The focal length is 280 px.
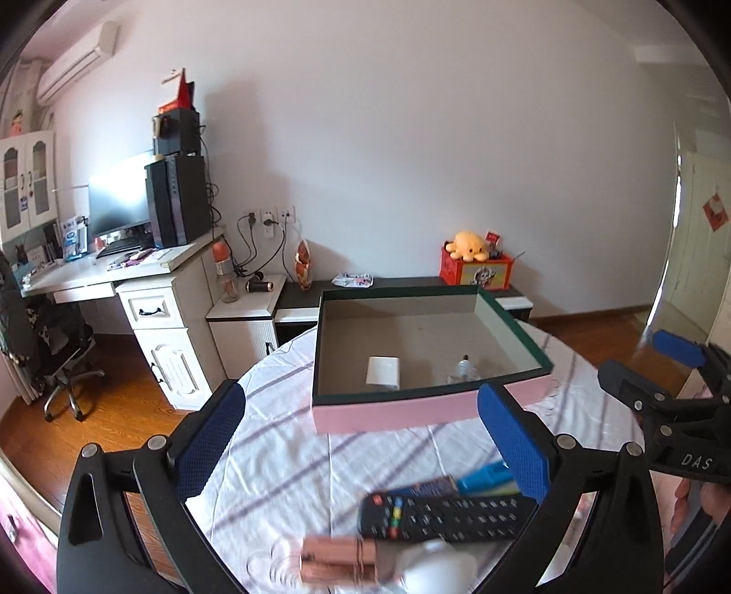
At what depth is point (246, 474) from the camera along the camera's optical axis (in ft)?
0.729

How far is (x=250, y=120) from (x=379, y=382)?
1.313 metres

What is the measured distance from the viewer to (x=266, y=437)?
0.874 ft

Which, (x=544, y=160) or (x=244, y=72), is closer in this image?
(x=244, y=72)

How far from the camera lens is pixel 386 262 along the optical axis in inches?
56.41

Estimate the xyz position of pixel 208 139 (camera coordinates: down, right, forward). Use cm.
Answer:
(-79.1, -73.9, 106.5)

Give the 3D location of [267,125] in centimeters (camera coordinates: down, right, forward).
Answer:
(-81.6, -43.0, 108.0)

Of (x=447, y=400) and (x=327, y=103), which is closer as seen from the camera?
(x=447, y=400)

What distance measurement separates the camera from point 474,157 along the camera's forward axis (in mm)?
1211

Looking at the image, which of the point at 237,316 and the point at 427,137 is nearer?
the point at 237,316

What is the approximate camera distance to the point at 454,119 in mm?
1119

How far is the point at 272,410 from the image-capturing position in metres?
0.303

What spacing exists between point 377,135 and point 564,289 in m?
1.597

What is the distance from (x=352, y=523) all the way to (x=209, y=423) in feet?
0.623

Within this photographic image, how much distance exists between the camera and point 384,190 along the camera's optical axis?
1.269 meters

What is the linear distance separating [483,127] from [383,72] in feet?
1.863

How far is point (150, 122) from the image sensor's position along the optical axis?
95.8cm

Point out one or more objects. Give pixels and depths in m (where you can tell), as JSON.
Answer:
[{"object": "office chair", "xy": [55, 347]}, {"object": "black remote", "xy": [438, 516], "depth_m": 0.167}, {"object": "white charger", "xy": [382, 373], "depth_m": 0.330}, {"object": "small clear glass bottle", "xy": [462, 373]}, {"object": "white desk", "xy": [151, 292], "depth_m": 0.813}]
